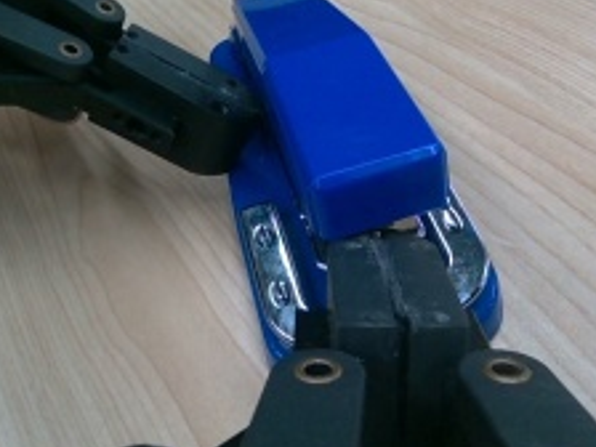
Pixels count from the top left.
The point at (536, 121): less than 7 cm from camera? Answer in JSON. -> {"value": false}
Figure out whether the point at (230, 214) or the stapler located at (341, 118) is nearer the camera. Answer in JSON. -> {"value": "stapler located at (341, 118)"}
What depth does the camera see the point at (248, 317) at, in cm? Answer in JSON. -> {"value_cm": 14.9}
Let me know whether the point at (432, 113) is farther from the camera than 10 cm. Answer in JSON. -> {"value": true}
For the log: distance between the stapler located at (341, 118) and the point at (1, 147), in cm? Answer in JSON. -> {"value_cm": 15.4}
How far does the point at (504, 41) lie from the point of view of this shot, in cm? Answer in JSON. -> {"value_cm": 20.1}
